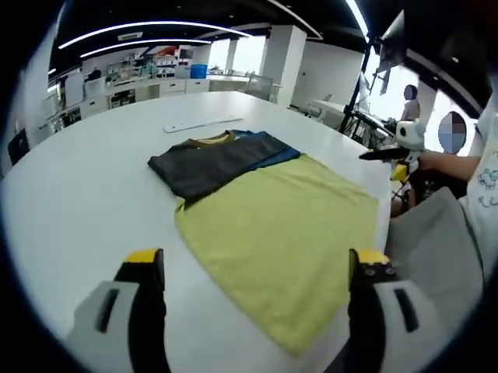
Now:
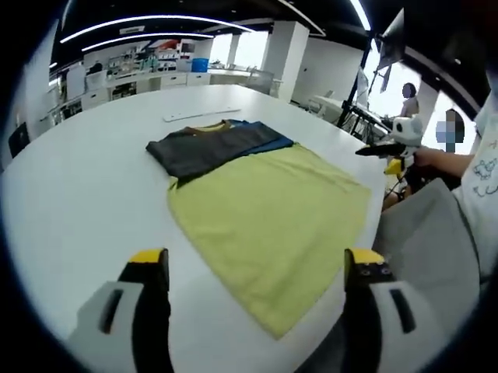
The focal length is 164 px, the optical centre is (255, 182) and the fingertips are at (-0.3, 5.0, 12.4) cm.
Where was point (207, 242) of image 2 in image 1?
[220, 268]
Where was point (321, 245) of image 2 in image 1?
[333, 262]
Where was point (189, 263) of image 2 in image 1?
[203, 289]
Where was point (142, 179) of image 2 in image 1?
[146, 198]
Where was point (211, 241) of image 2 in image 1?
[223, 266]
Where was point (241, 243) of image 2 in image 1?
[254, 266]
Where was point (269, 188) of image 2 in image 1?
[280, 205]
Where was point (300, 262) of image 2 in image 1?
[314, 281]
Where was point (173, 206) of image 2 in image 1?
[182, 228]
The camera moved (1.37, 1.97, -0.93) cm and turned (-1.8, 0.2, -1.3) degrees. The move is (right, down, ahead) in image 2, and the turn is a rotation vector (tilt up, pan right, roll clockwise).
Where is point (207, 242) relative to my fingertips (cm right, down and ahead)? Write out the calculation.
Match in image 1: (220, 268)
Lens distortion: too large to triangulate
Depth ≈ 17.6 cm
Right of the camera ≈ -5.6 cm
Down from the camera ≈ 7.0 cm
From the fingertips = (right, down, depth) - fingertips = (-5.6, 7.0, 17.6) - (-0.3, 5.0, 12.4) = (-5.3, 2.0, 5.2) cm
If I closed now, would that point be between the fingertips? no
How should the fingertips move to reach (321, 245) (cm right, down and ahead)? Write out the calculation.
Match in image 1: (333, 262)
Lens distortion: too large to triangulate
Depth ≈ 20.1 cm
Right of the camera ≈ 9.1 cm
Down from the camera ≈ 8.7 cm
From the fingertips = (right, down, depth) - fingertips = (9.1, 8.7, 20.1) - (-0.3, 5.0, 12.4) = (9.4, 3.7, 7.7) cm
If I closed now, would that point be between the fingertips? no
